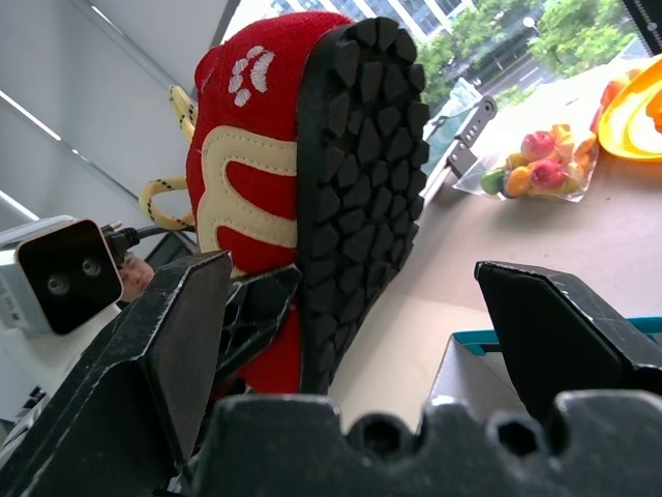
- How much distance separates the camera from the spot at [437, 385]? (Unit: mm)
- 261 mm
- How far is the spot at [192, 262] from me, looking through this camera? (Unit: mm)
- 84 mm
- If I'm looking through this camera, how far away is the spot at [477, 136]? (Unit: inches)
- 22.1 in
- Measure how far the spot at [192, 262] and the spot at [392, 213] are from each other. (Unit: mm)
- 96 mm
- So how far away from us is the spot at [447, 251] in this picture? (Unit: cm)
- 54.7 cm
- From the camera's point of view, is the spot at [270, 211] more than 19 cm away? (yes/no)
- no
